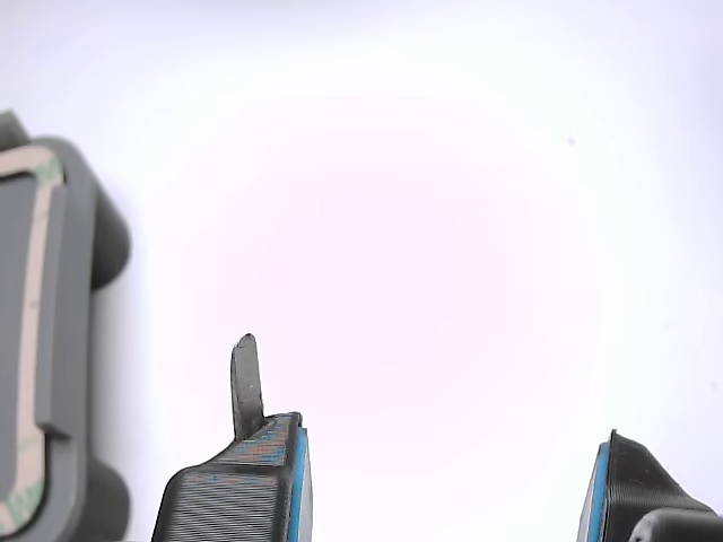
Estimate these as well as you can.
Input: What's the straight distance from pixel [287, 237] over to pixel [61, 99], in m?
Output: 0.154 meters
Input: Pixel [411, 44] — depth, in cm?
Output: 35.4 centimeters
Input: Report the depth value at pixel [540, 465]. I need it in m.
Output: 0.270 meters
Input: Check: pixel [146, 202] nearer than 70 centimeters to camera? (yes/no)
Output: yes
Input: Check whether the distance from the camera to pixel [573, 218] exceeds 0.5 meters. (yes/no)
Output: no
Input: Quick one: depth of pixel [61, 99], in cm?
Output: 36.0 centimeters
